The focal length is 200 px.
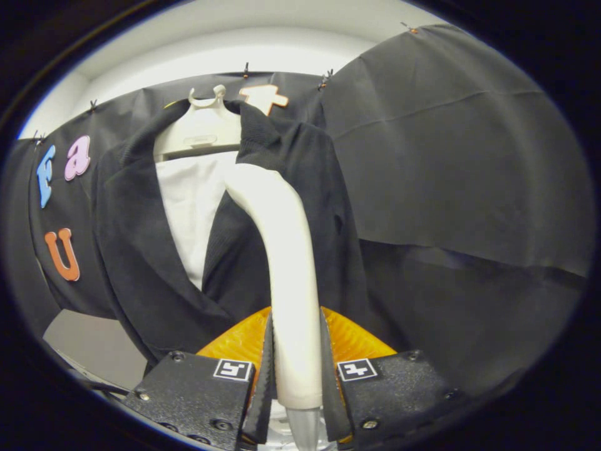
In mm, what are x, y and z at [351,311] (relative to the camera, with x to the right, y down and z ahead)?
(87, 167, 309)

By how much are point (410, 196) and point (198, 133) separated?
0.46m

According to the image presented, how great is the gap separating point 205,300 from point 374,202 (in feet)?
1.61

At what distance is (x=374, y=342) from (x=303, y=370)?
4.2 cm

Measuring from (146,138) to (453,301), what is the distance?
2.280 ft

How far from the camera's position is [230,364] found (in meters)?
0.06

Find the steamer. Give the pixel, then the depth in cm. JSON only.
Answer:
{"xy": [285, 262], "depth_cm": 11.7}

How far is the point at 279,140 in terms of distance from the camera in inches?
9.94

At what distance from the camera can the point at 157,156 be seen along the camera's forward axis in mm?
212

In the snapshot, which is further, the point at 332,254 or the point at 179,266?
the point at 332,254

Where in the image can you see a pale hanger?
[204,128]

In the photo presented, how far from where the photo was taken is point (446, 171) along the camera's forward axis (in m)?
0.34

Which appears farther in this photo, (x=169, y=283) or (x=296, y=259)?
(x=169, y=283)

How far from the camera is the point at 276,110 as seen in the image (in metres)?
0.71

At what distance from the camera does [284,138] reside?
0.849 feet

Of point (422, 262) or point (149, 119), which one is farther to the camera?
point (422, 262)

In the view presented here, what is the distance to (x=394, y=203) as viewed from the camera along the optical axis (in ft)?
1.55

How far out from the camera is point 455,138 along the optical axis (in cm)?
29.3

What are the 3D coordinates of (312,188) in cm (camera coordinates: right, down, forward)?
(1.5, -5.7, 26.5)
